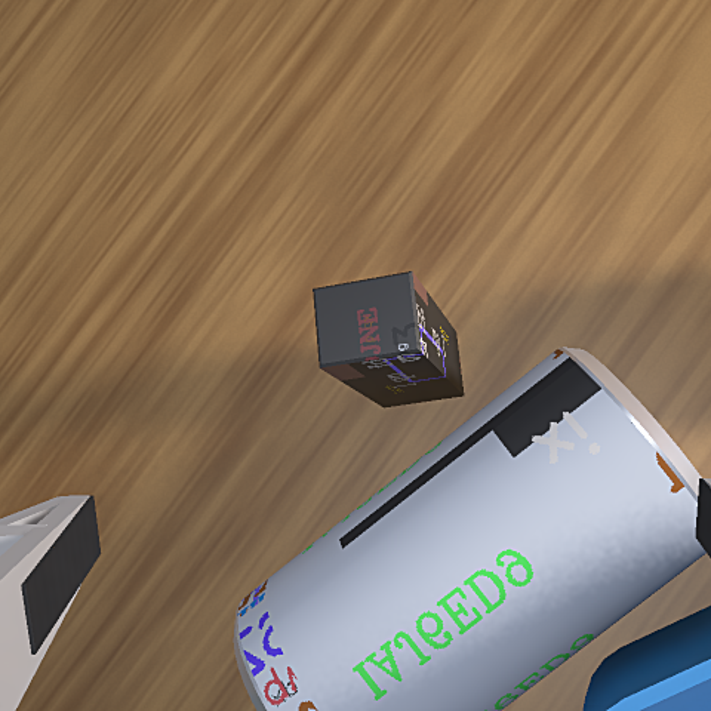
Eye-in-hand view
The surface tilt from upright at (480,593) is 76 degrees.
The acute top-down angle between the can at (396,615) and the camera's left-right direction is 36 degrees.
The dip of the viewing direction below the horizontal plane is 70 degrees.
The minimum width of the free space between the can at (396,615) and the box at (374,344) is 1.4 centimetres.
